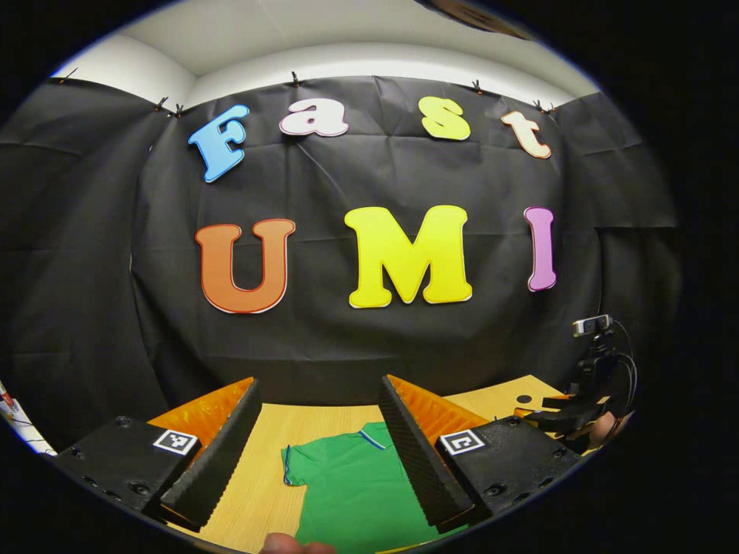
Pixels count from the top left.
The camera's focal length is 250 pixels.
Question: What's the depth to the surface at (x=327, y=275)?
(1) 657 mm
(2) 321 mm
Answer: 1

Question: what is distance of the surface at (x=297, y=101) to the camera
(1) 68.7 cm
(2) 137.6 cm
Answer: 1

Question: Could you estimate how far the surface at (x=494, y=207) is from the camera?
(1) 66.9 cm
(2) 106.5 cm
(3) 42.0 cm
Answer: 1

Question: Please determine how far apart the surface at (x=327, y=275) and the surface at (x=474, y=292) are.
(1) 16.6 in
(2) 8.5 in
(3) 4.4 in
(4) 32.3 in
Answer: 1

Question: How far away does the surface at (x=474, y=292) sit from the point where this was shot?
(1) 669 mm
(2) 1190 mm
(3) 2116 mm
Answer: 1

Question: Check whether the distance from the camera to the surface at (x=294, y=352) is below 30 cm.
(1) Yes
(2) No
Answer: 2

